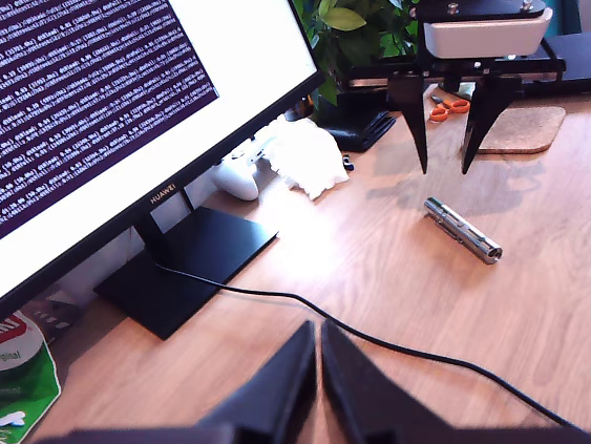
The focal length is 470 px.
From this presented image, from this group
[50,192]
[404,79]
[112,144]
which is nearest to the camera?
[404,79]

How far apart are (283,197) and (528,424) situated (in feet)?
1.37

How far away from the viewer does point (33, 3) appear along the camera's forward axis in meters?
0.41

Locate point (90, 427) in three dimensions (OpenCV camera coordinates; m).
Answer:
(-0.182, 0.184, 0.424)

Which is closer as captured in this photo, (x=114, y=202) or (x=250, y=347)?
(x=250, y=347)

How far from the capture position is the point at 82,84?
43.8 cm

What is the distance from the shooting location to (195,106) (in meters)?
0.52

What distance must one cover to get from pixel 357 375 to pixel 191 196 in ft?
2.09

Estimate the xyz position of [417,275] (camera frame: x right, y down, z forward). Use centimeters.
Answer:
(11.3, 5.0, 43.8)

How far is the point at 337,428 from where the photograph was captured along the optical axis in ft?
0.33

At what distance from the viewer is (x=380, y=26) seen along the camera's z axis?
27.57 inches

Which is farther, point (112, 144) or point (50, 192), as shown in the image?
point (112, 144)

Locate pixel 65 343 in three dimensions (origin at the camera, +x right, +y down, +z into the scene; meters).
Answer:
(-0.261, 0.139, 0.546)

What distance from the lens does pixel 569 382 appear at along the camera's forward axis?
309 mm

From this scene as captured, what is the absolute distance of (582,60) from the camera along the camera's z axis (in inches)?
24.03

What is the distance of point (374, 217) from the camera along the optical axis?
1.758 feet

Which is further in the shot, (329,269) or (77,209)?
(329,269)

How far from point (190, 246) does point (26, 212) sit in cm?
22.1

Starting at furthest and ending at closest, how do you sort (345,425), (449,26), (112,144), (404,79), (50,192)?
(112,144) > (50,192) > (404,79) > (449,26) > (345,425)

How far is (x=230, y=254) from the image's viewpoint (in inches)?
22.26

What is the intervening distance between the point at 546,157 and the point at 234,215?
38.0cm

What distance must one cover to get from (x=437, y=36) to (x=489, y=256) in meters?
0.20

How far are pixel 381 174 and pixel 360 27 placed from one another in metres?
0.22
